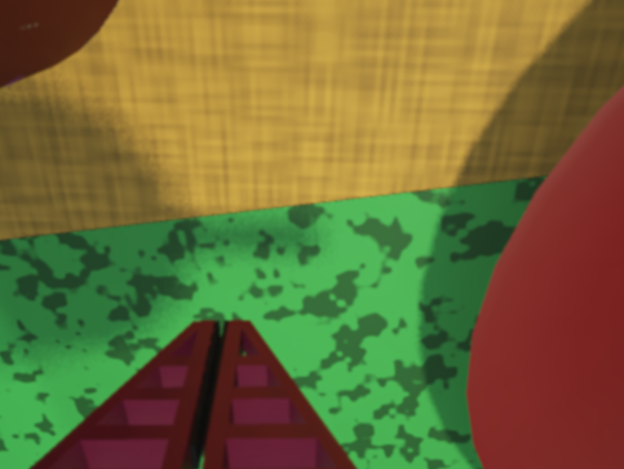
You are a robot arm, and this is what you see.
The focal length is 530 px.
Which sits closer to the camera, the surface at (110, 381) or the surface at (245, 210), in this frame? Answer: It looks like the surface at (245, 210) is nearer.
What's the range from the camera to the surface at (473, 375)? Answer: Maybe 12.7 cm.
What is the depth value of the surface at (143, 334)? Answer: Around 14.7 cm.
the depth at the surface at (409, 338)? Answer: Maybe 14.6 cm.
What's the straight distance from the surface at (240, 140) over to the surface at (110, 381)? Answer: About 8.6 cm, straight-line.
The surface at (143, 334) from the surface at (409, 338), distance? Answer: Around 7.4 cm, point to point.
